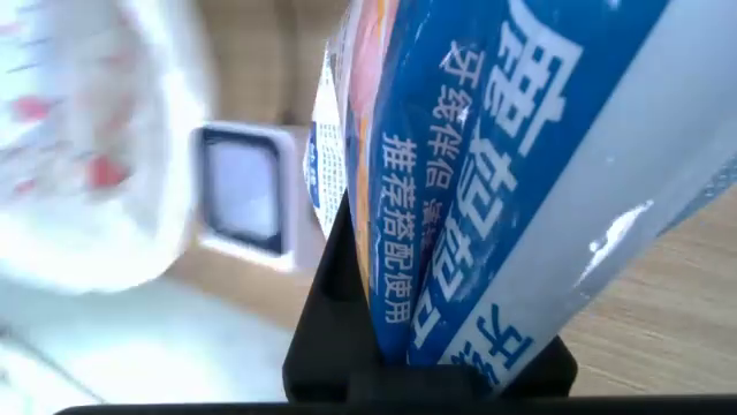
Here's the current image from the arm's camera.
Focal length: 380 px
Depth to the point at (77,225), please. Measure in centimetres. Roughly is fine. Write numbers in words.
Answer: thirty-nine centimetres
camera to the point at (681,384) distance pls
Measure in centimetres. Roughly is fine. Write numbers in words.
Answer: twenty-two centimetres
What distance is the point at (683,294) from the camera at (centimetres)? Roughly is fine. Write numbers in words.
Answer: twenty-one centimetres
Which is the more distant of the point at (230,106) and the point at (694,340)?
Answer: the point at (230,106)
